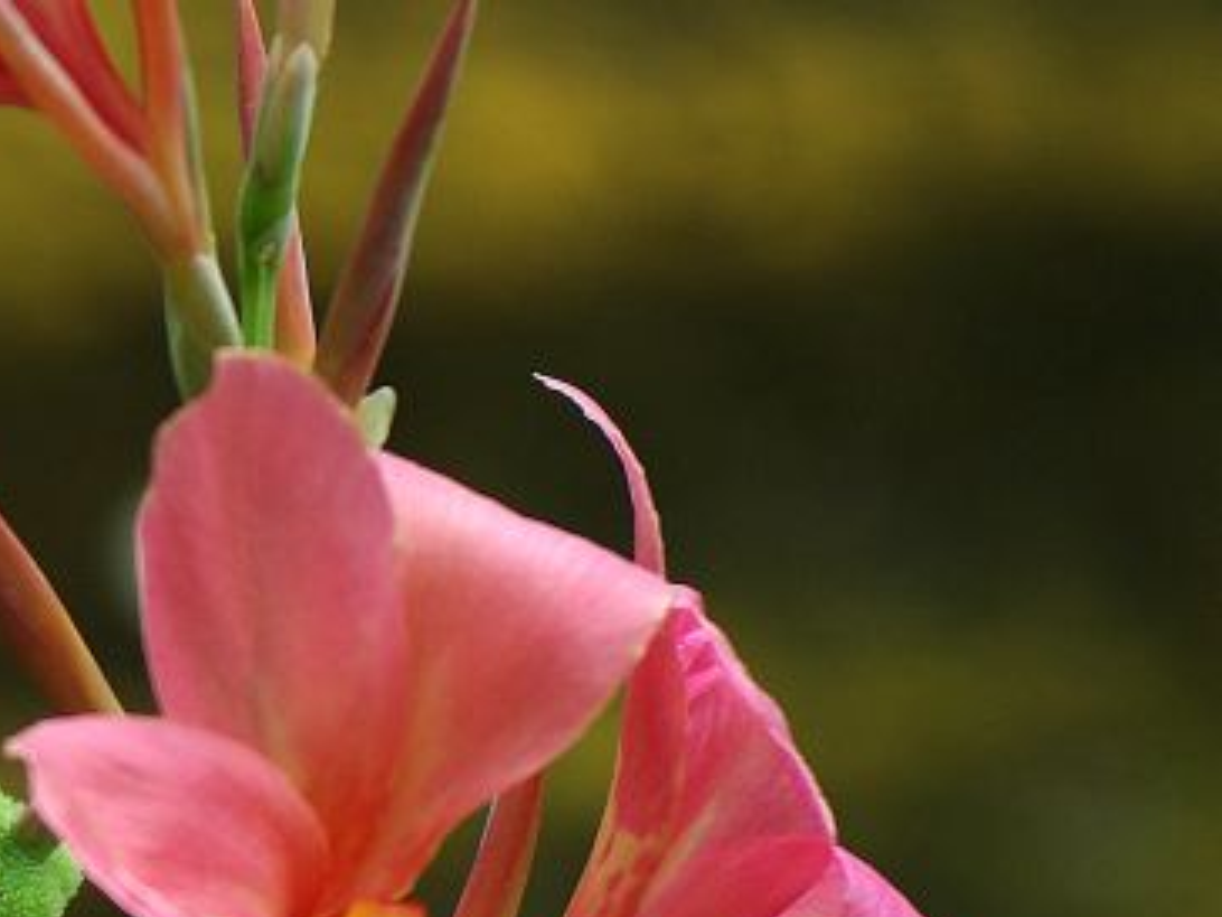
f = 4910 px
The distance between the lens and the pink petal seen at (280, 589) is 41.5 cm.
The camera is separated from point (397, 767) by 42.6 cm.
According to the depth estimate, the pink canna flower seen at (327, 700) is 42.0 cm from the camera.
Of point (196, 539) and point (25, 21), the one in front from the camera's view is point (196, 539).
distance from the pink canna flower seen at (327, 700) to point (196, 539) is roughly 1.9 cm
